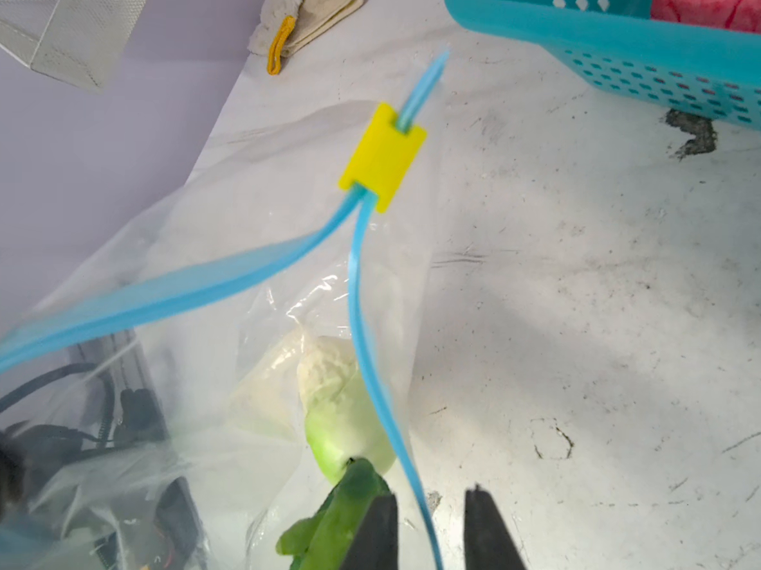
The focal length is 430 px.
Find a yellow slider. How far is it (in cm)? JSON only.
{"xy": [383, 157], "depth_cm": 10.1}
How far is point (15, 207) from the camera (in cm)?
52.0
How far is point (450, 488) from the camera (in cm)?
25.4
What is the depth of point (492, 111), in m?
0.304
